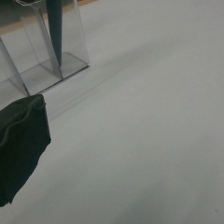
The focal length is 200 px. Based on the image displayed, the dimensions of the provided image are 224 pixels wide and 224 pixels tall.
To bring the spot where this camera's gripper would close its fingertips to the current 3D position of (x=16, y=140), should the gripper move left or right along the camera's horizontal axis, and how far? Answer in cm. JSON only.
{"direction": "left", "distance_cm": 4.7}

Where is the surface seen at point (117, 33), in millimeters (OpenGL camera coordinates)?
(9, 125, -320)

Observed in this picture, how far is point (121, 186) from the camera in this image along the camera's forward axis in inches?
5.48

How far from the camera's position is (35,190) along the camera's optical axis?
146mm

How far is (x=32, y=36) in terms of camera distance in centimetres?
19.2

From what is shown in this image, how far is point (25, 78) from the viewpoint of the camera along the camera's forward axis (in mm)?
212

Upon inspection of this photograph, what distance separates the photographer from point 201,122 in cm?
17.0

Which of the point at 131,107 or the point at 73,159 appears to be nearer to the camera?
the point at 73,159

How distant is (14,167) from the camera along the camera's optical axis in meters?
0.071

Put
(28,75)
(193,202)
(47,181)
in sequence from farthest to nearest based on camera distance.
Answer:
1. (28,75)
2. (47,181)
3. (193,202)

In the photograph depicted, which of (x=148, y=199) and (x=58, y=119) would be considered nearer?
(x=148, y=199)

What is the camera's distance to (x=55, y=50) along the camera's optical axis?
21.3cm

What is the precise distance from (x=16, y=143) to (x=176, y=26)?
1.038 ft

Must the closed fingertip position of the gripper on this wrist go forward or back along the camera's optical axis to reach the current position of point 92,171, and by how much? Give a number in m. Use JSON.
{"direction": "forward", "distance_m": 0.044}

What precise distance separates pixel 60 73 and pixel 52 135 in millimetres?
82

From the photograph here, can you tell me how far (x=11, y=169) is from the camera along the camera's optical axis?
70mm

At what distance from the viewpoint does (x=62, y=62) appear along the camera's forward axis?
0.225m

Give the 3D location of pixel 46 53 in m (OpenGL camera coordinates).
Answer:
(-0.066, 0.059, -0.209)

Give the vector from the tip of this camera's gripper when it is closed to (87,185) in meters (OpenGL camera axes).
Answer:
(-0.031, -0.056, -0.036)

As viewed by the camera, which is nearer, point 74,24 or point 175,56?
point 74,24

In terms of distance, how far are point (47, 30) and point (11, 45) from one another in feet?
0.113

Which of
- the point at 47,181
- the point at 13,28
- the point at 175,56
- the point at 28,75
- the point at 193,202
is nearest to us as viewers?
the point at 193,202

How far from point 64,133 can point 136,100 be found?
2.95 inches

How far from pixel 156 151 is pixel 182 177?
0.028m

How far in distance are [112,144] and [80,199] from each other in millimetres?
48

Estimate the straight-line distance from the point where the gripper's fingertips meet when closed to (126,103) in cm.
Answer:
9.3

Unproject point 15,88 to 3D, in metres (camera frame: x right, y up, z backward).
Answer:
(-0.097, 0.024, -0.214)
